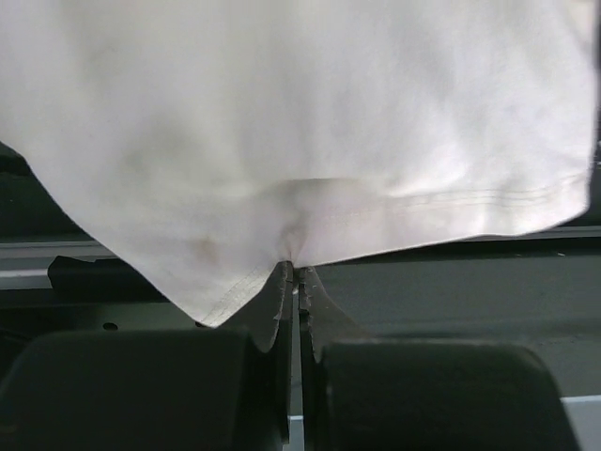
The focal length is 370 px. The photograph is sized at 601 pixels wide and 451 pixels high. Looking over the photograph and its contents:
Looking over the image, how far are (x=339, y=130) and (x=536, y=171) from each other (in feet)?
0.249

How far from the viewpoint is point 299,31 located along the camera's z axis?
107 mm

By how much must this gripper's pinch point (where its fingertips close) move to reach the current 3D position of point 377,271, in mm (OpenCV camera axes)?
(36, 0, 15)

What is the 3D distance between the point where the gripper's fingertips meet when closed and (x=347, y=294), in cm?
3.4

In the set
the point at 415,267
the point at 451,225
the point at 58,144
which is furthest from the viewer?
the point at 415,267

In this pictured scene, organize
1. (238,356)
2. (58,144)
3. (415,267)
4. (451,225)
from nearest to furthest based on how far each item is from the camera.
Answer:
(238,356) → (58,144) → (451,225) → (415,267)

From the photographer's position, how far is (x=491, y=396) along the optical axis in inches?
1.21

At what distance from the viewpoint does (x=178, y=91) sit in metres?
0.114

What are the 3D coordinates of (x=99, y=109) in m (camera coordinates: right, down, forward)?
(-0.064, -0.038, 0.115)

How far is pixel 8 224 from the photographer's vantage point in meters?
0.144

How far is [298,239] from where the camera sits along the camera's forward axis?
0.143 meters

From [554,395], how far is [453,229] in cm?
11.9

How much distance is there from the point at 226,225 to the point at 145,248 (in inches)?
1.33

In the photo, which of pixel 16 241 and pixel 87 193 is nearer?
pixel 87 193

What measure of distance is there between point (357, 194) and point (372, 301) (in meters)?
0.062

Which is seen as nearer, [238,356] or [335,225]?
[238,356]

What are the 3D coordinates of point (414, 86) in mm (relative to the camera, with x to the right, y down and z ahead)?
(36, -46, 117)

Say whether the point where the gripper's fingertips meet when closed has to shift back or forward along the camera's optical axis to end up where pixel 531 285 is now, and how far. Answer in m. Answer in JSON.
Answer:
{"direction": "forward", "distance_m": 0.027}

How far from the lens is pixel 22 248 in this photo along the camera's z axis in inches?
6.01

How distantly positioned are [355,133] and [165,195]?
70 millimetres

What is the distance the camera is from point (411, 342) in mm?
34

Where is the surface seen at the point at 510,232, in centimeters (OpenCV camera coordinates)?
(8.3, 0.1, 14.5)

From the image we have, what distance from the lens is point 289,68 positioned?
0.112 meters

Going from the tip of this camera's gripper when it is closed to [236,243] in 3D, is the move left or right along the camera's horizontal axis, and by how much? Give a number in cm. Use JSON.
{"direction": "left", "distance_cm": 2.3}

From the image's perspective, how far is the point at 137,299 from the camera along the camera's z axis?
0.158 metres

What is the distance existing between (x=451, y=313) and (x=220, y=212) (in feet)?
0.411

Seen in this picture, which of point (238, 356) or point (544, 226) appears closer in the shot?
point (238, 356)
